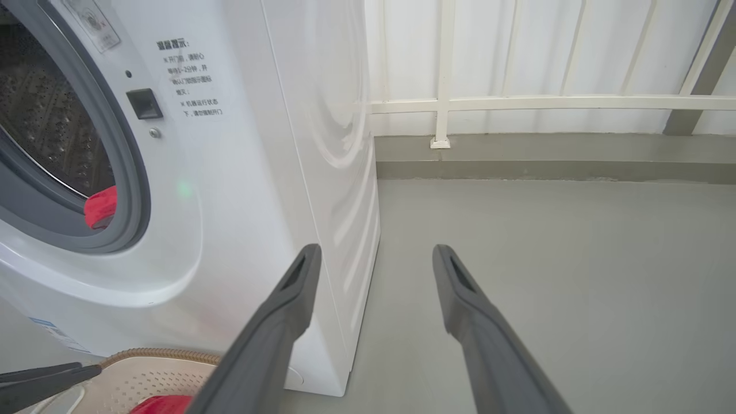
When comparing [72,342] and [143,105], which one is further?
[72,342]

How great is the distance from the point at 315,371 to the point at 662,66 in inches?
49.14

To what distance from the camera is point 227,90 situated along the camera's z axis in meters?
0.162

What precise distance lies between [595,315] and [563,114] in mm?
728

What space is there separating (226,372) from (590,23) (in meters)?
1.133

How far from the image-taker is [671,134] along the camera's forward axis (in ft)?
2.977

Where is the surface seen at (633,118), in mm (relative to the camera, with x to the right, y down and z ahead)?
(910, -297, 912)

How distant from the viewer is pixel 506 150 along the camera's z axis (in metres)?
0.885

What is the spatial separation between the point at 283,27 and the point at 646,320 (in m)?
0.682

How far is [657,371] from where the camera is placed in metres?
0.391

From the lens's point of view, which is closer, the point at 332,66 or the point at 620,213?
the point at 332,66

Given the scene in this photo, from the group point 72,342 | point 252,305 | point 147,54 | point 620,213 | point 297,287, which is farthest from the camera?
point 620,213

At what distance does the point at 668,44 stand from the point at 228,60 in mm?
1220

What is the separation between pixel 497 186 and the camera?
32.66 inches

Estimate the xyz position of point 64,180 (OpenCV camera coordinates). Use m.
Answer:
(-0.408, -0.035, 0.364)

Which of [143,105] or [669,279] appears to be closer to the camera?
[143,105]

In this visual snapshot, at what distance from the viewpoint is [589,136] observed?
0.914m

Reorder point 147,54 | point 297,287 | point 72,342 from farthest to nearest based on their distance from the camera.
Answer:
point 72,342 → point 147,54 → point 297,287

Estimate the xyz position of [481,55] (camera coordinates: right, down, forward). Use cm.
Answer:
(35.9, -46.6, 85.7)

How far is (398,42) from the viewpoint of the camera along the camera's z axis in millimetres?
835

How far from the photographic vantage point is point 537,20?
0.788 m

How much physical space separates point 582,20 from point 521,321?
838 millimetres

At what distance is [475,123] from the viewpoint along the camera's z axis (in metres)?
0.985
